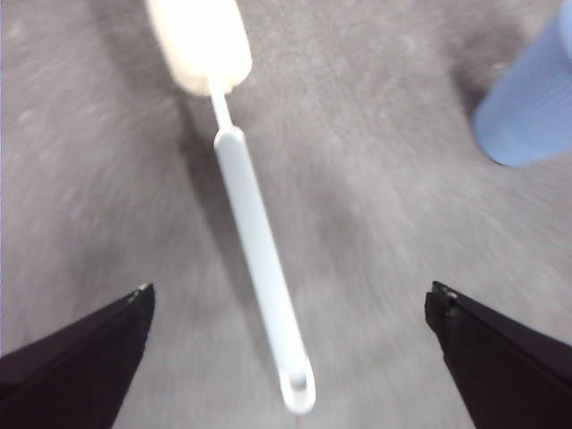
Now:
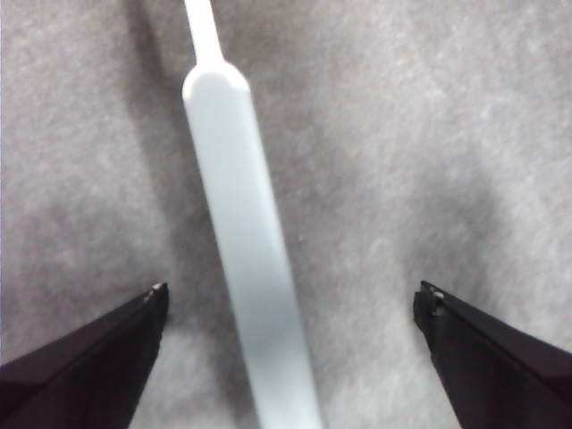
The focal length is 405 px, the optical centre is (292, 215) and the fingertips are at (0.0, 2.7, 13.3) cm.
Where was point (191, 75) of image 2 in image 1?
[217, 135]
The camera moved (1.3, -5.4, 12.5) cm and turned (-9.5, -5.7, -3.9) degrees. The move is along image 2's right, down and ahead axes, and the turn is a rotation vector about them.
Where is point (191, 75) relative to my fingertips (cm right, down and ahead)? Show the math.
Same point in image 1: (217, 135)
Lens distortion: small
Without the rotation = (217, 135) rotated by (9.5, 5.7, 3.9) degrees = (264, 60)
Shift in x = 264 − 191 = 73 px
Pixels from centre = 264 − 292 = -28 px
Depth = (focal length × move right − pixels from centre × move ahead) ÷ shift = (405 × 1.3 − (-28) × 12.5) ÷ 73 = (526.5 − (-350)) ÷ 73 = 876.5 ÷ 73 = 12.0 cm
Right of the camera = (x − centre x) × depth ÷ focal length = (191 − 292) × 12.0 ÷ 405 = -3.0 cm
Down from the camera = (y − centre y) × depth ÷ focal length = (75 − 215) × 12.0 ÷ 405 = -4.1 cm
From the fingertips = (right, down, depth) − fingertips = (-3.0, -4.1, 12.0) − (0.0, 2.7, 13.3) = (-3.0, -6.8, -1.3) cm
Is that point where the fingertips would close? no
